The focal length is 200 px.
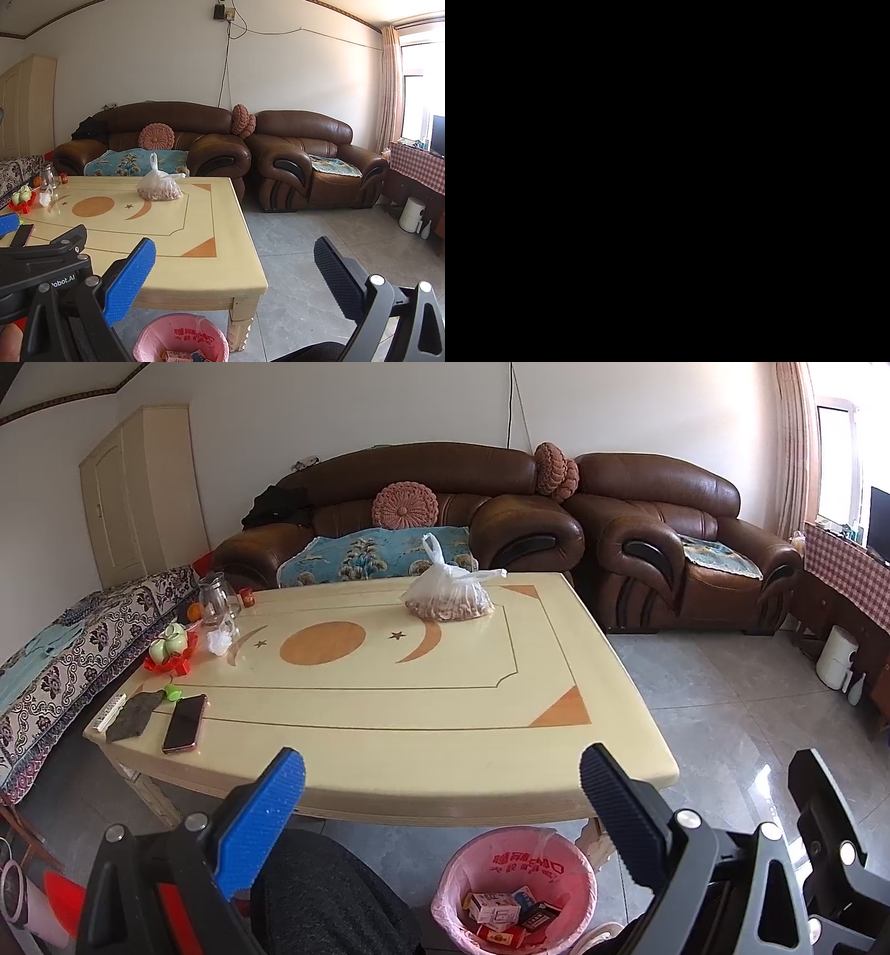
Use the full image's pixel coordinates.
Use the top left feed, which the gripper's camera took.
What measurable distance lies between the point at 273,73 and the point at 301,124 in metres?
0.72

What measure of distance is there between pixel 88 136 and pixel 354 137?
11.209 ft

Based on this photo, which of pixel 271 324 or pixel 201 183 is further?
pixel 201 183

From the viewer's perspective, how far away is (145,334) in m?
0.42

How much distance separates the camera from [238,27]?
6.225 ft

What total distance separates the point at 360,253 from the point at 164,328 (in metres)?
1.35

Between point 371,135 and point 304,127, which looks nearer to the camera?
point 304,127

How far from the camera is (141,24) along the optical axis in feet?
5.87

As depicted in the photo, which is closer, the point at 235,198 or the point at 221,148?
the point at 235,198

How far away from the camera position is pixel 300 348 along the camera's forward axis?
1.849 ft

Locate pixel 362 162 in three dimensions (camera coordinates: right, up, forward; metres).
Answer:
(1.446, 0.201, 1.696)

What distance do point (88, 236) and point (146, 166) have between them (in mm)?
1007

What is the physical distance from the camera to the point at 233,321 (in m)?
0.48

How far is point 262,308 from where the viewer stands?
2.611 ft

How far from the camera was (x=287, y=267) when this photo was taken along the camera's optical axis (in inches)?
42.09

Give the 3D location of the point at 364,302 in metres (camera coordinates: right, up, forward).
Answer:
(0.066, -0.057, 0.062)

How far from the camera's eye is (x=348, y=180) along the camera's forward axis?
5.153ft
